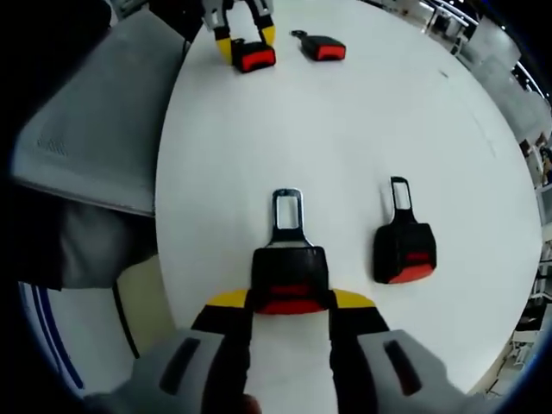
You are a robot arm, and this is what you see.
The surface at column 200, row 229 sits 14.3 centimeters from the camera.
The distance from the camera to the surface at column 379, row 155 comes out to 15.5 centimeters.
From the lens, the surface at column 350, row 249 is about 13.6 centimeters away.
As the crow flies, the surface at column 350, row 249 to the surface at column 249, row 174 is 10.5 centimeters.
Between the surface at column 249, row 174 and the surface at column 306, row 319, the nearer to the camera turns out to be the surface at column 306, row 319.
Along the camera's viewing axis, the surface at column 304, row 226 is 14.1 centimeters out.
